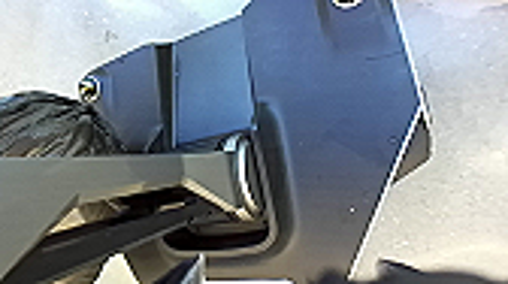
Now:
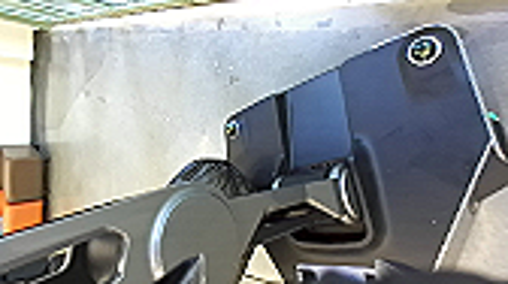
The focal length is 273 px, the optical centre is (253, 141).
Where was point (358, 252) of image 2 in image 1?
[255, 259]
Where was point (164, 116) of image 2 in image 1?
[6, 80]
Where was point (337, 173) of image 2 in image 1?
[233, 146]
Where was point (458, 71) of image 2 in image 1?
[387, 18]
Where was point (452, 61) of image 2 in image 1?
[379, 5]
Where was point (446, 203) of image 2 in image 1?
[368, 187]
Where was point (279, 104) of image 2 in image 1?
[160, 56]
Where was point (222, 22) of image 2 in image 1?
out of view
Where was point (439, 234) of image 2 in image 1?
[360, 226]
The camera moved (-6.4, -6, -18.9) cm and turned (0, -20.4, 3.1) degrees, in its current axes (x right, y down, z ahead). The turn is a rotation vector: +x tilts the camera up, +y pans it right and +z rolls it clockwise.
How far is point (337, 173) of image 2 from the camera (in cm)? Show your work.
Match in image 1: (233, 146)
Lens distortion: small
Corrected for the turn = (233, 146) rotated by (0, 20.4, -3.1) degrees = (333, 145)
Parallax in y = 145 - 173 = -28 px
Pixels from centre = 145 - 141 = 4 px
Depth = (focal length * move down - pixels from centre * move ahead) / parallax = (273 * (-6) - 4 * (-18.9)) / (-28) = (-1638 - (-75.6)) / (-28) = -1562.4 / (-28) = 55.8 cm
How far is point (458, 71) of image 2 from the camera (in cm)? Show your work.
Match in image 1: (387, 18)
Lens distortion: small
Corrected for the turn = (387, 18) rotated by (0, 20.4, -3.1) degrees = (531, -31)
Parallax in y = -31 - 71 = -102 px
Pixels from centre = -31 - 141 = -172 px
Depth = (focal length * move down - pixels from centre * move ahead) / parallax = (273 * (-6) - (-172) * (-18.9)) / (-102) = (-1638 - 3250.8) / (-102) = -4888.8 / (-102) = 47.9 cm
